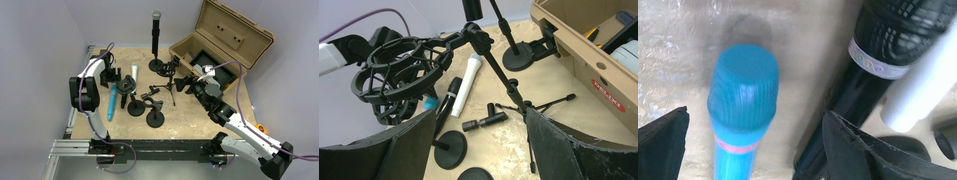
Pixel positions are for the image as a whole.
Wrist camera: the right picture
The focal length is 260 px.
Input: From the fingertips, how far forward (along the gripper axis) is the blue mic seen at (742, 87) in millimetres?
Output: 6 millimeters
Input: How far apart sideways are the gripper tips and the blue mic seen at (742, 87), and in what direction in millimetres?
Output: 7 millimeters to the left
